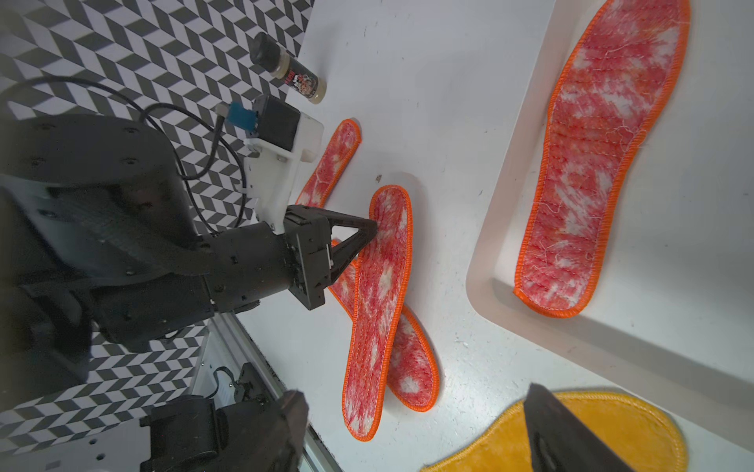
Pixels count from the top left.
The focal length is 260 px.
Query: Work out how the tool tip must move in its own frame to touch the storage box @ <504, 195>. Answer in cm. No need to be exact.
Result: 9 centimetres right, 2 centimetres up and 15 centimetres forward, gripper frame.
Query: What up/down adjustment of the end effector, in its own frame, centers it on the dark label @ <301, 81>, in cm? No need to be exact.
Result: Target offset 12 centimetres up.
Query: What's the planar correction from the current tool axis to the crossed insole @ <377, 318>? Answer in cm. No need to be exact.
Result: To center the crossed insole @ <377, 318> on the tool axis, the gripper moves 2 centimetres left and 10 centimetres down.
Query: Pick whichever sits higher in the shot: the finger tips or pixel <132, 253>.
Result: In the shot, pixel <132, 253> appears higher than the finger tips.
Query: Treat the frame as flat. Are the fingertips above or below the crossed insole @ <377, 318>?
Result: In the frame, the fingertips are below the crossed insole @ <377, 318>.
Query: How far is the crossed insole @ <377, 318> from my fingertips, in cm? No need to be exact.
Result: 18 centimetres.
